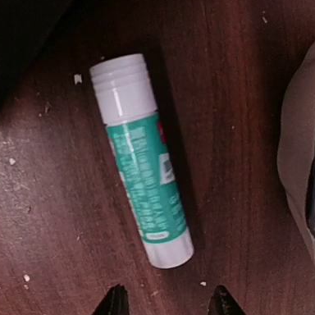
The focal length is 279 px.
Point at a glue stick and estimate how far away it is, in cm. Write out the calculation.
Location: (141, 161)
Endpoints: (118, 170), (169, 156)
Apparent size = √((169 - 118)² + (170 - 156)²) = 53 px
Actual size ≈ 1.9 cm
Depth = focal length · actual size / apparent size = 279 · 1.9 / 53 = 10.0 cm
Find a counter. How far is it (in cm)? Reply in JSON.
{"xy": [242, 53], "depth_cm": 10.9}
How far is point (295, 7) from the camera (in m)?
0.11
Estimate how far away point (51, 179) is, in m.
0.11
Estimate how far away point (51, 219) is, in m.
0.11
